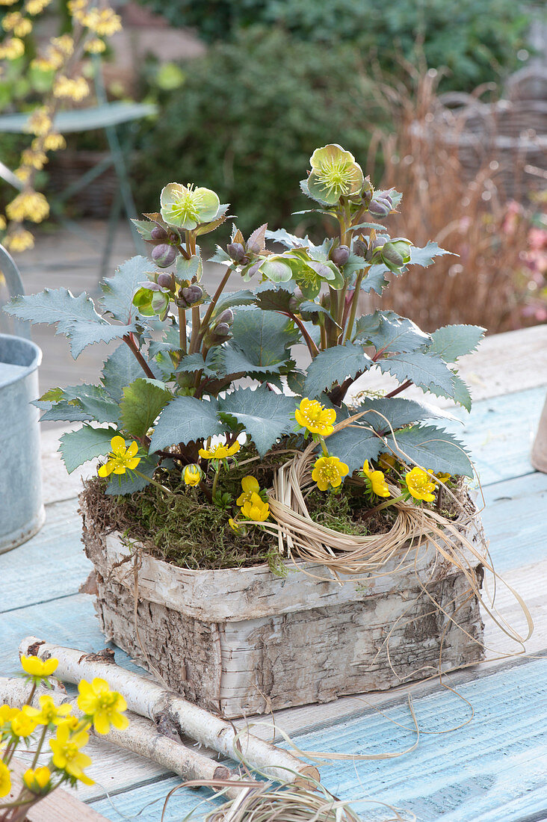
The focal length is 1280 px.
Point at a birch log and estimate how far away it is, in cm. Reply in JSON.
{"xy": [172, 710], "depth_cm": 100.0}
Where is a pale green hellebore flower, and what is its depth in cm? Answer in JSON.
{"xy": [187, 205], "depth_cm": 96.8}
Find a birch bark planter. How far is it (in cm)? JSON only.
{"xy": [283, 625], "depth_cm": 101.2}
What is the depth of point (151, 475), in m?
1.041
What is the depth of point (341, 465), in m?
0.992
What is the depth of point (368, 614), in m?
1.032
